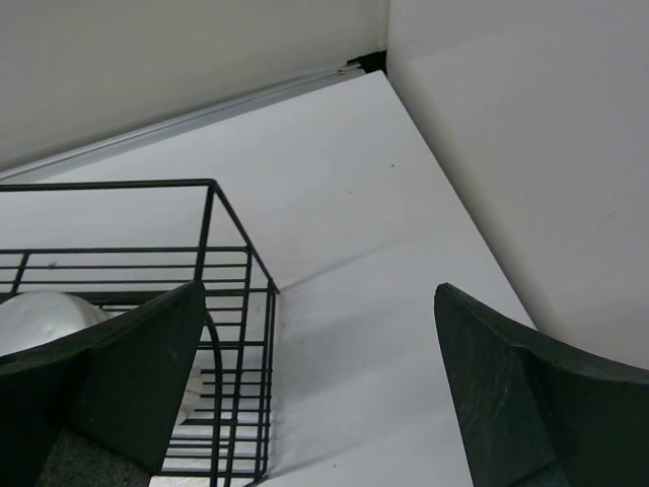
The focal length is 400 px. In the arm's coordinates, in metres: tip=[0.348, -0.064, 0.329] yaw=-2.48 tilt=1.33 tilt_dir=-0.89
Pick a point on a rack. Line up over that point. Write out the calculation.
Rack: at (116, 276)
Spot straight below the gripper: (348, 385)
Error right in the picture ≈ -0.290 m
Error up in the picture ≈ 0.126 m
Picture right, in the arm's axes = (cos(yaw), sin(yaw)) = (cos(-2.48), sin(-2.48)) = (-0.789, -0.614)
Picture up, in the arm's axes = (-sin(yaw), cos(yaw)) = (0.614, -0.789)
Move = error right · picture right + error up · picture up = -0.290 · (-0.789, -0.614) + 0.126 · (0.614, -0.789) = (0.306, 0.079) m
New position = tip + move = (0.348, -0.064) + (0.306, 0.079) = (0.654, 0.015) m
Length of the move = √(0.306² + 0.079²) = 0.316 m
Lined up to begin with (within 0.02 m)? 0.316 ≥ 0.02, so no
